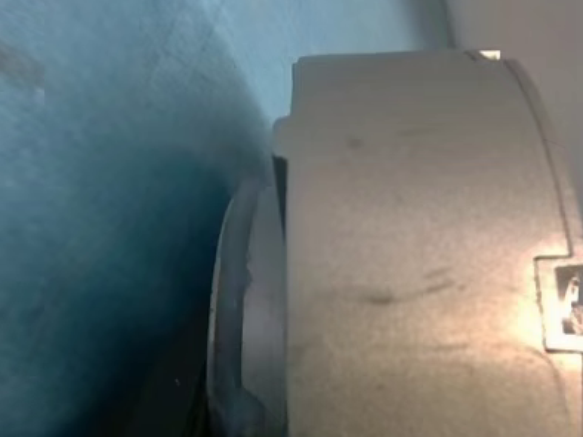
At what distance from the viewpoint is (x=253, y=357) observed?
0.072m

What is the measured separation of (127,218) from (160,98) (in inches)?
1.00

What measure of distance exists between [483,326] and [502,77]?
3.5 centimetres

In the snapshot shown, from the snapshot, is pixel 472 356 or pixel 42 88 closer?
pixel 472 356

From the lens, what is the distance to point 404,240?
60 millimetres

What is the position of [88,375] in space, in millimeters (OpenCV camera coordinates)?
(-27, 21, 79)

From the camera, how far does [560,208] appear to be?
62mm

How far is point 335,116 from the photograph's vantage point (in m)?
0.070

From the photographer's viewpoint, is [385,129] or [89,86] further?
[89,86]

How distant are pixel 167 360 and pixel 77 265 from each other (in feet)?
0.059

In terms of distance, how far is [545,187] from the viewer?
6.3 centimetres

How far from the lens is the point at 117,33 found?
9.8 cm

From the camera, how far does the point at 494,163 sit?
6.4 cm

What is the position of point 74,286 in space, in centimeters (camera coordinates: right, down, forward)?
(-2.9, 0.9, 8.0)

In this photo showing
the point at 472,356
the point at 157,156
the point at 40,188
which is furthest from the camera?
the point at 157,156

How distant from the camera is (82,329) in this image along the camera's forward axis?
0.079 metres

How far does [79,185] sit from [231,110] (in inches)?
2.03
